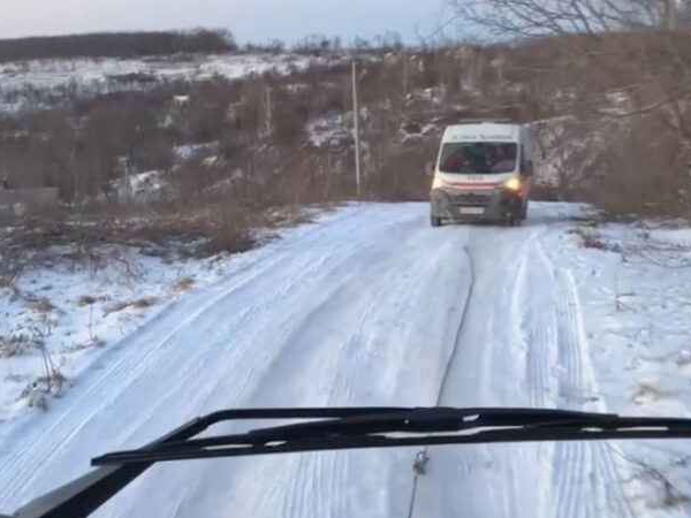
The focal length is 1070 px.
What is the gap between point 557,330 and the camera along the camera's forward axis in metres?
10.0

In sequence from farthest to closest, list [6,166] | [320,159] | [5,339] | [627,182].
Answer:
[6,166], [320,159], [627,182], [5,339]

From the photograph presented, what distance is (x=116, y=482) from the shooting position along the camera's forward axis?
2.21 metres

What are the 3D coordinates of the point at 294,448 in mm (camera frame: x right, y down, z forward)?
(-101, 373, 2117)

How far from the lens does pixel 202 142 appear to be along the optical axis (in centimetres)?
7695

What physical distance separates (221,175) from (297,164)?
1095cm

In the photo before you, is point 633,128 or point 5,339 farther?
point 633,128

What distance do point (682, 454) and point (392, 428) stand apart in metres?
4.15

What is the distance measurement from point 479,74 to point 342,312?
18.6 metres

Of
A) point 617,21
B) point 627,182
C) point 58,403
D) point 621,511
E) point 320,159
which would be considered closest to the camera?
point 621,511

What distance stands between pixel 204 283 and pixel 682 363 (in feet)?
21.5

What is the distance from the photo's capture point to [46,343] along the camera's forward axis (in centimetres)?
979

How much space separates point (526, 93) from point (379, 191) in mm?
13838

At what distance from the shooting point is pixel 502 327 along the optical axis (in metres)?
10.2

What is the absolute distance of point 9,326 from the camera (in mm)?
10672

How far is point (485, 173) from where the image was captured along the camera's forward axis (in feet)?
72.3

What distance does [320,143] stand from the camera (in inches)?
2716

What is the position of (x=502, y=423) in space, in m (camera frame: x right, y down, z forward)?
(0.35, 0.36, 2.36)

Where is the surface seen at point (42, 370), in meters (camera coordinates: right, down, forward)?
(-2.46, 0.90, 8.75)

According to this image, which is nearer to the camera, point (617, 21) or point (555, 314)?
point (555, 314)

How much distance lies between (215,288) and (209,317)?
6.29 feet

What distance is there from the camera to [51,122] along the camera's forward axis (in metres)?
76.0

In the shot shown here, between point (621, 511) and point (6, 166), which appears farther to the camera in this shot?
point (6, 166)
